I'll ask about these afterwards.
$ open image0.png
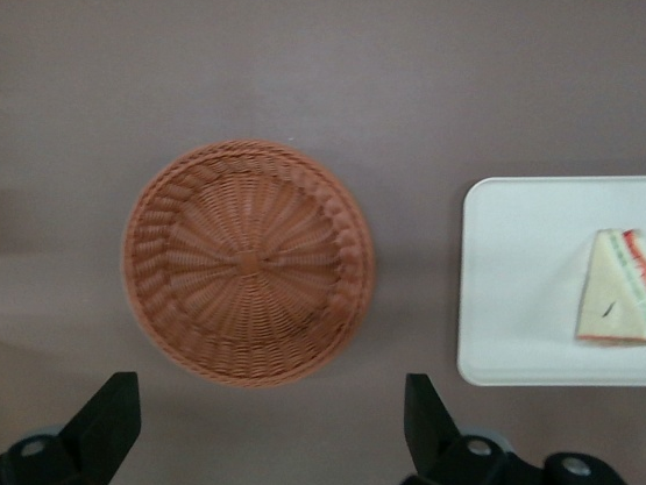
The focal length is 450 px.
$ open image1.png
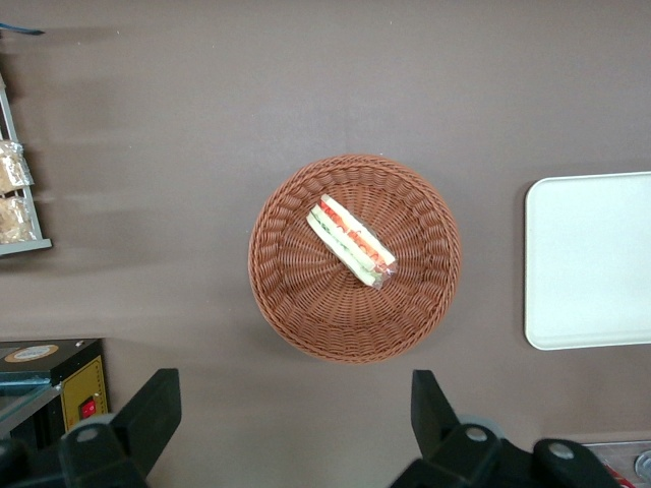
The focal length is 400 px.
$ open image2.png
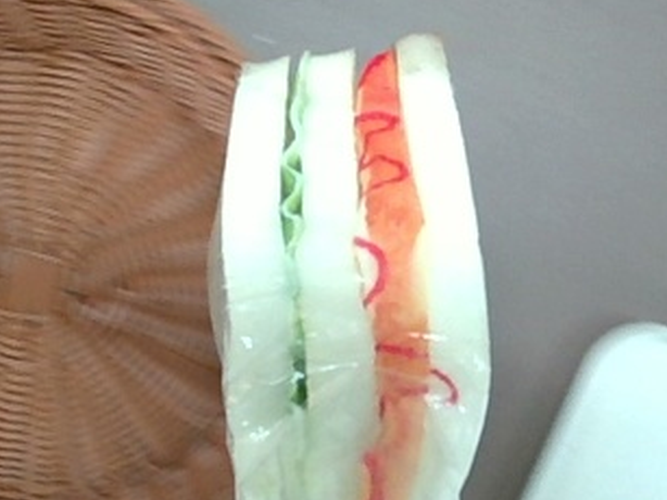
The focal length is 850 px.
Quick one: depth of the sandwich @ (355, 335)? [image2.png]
13.7 centimetres
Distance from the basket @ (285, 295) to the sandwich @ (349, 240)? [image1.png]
15.0 centimetres
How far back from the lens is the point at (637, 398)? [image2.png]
41.6 centimetres
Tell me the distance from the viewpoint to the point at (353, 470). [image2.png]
13.1 centimetres
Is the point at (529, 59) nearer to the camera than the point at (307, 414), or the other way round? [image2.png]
the point at (307, 414)
